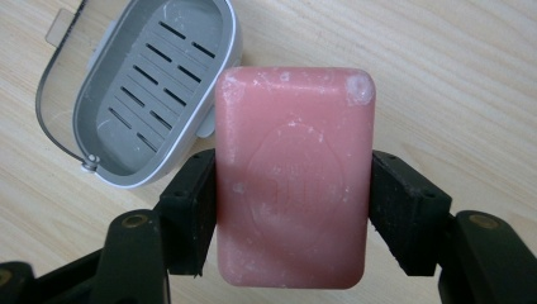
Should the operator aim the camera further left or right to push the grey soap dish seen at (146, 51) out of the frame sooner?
Right.
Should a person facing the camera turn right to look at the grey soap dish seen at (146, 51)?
Yes.
